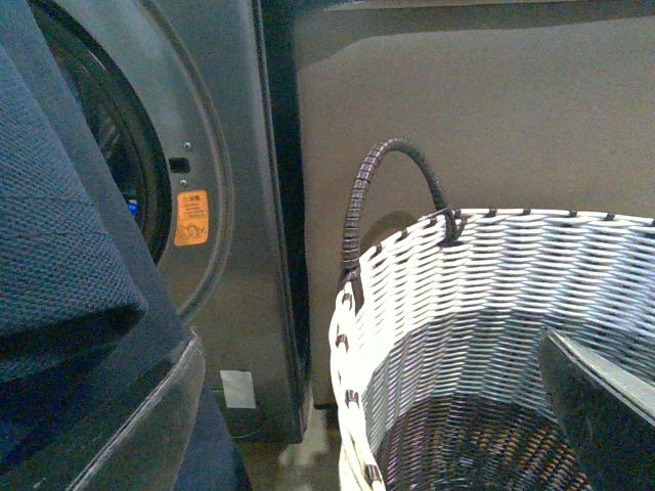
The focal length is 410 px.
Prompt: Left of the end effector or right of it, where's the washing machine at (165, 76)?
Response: left

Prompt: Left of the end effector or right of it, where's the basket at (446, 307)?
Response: right

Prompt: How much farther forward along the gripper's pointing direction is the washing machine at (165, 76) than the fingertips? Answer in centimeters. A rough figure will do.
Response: 31

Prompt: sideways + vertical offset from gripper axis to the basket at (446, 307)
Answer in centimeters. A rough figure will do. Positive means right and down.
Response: (11, 19)

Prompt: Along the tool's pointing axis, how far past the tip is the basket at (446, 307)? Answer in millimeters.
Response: 256

